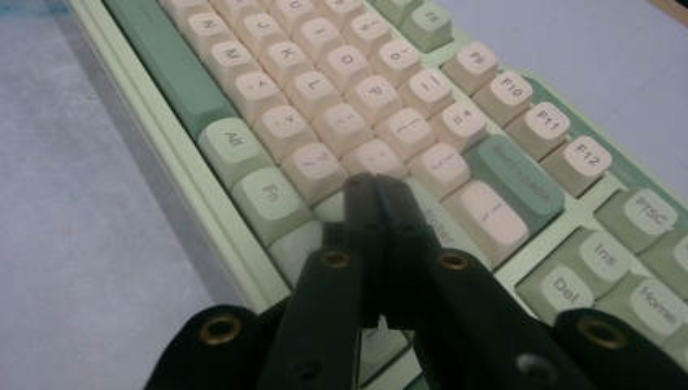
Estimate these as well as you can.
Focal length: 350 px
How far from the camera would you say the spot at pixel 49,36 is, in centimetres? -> 15.9 centimetres
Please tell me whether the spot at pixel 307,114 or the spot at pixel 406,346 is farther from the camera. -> the spot at pixel 307,114
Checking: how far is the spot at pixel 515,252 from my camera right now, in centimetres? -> 11.8 centimetres
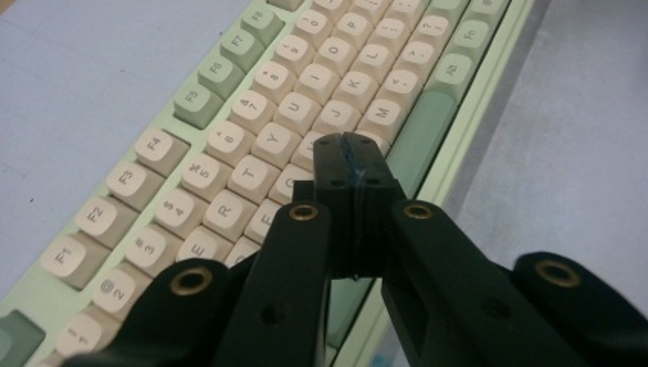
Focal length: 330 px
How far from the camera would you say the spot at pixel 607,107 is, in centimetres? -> 16.6 centimetres
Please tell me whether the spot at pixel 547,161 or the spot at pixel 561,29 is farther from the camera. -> the spot at pixel 561,29
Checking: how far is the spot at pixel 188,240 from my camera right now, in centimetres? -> 13.4 centimetres
